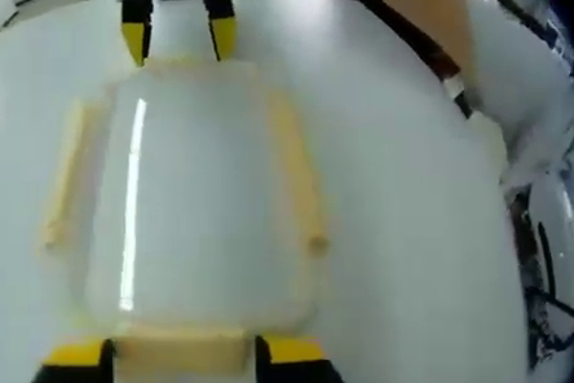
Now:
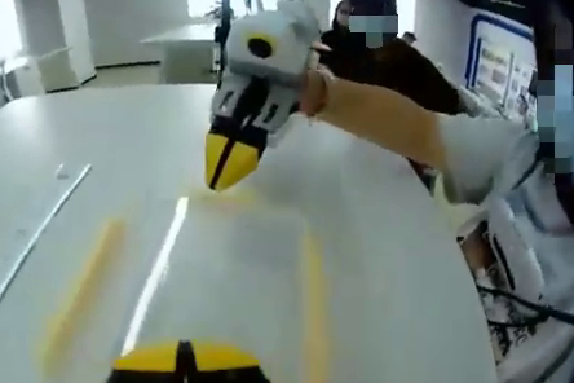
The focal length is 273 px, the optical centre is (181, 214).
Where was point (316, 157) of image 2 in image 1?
[351, 127]
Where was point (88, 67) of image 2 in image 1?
[7, 6]
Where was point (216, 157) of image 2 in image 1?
moved
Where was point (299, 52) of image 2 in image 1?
moved
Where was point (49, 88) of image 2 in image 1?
out of view
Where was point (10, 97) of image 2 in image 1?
out of view
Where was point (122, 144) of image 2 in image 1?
out of view
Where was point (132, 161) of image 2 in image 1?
out of view
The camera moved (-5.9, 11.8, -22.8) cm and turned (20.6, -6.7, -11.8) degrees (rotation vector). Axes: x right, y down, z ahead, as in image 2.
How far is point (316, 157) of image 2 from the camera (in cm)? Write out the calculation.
Same point in image 1: (351, 127)
Lens distortion: too large to triangulate
Depth ~ 39.6 cm
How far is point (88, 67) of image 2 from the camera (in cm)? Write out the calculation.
Same point in image 1: (7, 6)
Lens distortion: too large to triangulate
Depth ~ 388.3 cm
